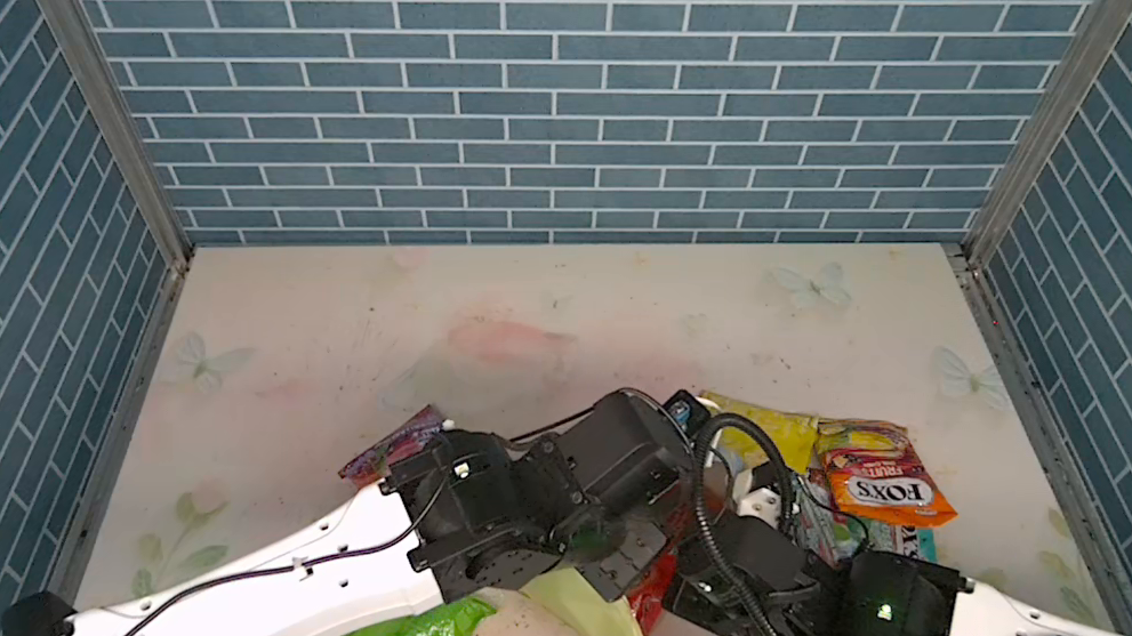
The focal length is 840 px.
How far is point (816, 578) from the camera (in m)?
0.560
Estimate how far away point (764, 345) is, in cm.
113.5
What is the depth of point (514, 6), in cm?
97.4
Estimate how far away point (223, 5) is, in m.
0.977
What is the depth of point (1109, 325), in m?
0.996
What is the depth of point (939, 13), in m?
0.990
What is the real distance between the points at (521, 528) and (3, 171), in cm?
75.3
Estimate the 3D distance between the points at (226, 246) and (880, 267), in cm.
96.4
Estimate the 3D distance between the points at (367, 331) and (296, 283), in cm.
14.6
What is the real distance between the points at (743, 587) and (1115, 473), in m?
0.706
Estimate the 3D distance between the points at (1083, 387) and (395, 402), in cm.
86.1
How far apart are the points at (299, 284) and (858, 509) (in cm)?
79.2
